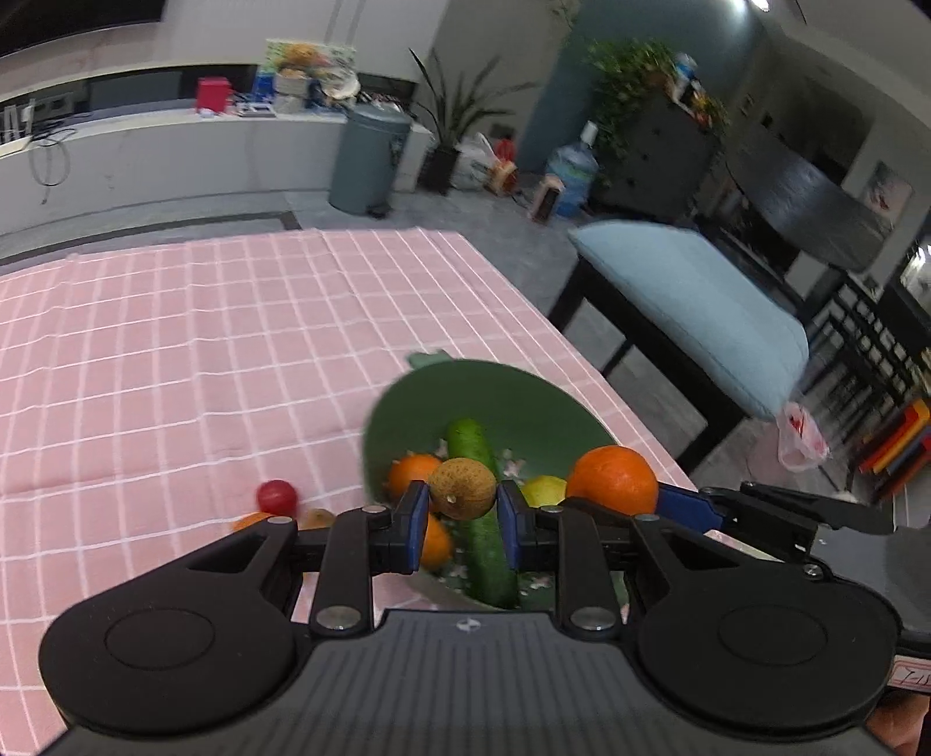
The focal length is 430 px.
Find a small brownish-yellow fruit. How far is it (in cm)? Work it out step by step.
Pixel: (460, 484)
Endpoints: (462, 457), (462, 520)
Size in pixels = 520 − 457 = 63 px
True size ≈ 2.4 cm
Depth = focal length × true size / size in pixels = 430 × 2.4 / 63 = 16.4 cm
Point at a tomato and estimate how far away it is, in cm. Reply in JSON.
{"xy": [276, 497], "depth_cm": 26.4}
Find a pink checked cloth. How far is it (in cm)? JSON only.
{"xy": [173, 379], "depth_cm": 31.7}
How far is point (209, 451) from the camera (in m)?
0.288
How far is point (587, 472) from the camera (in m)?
0.175
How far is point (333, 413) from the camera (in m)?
0.355
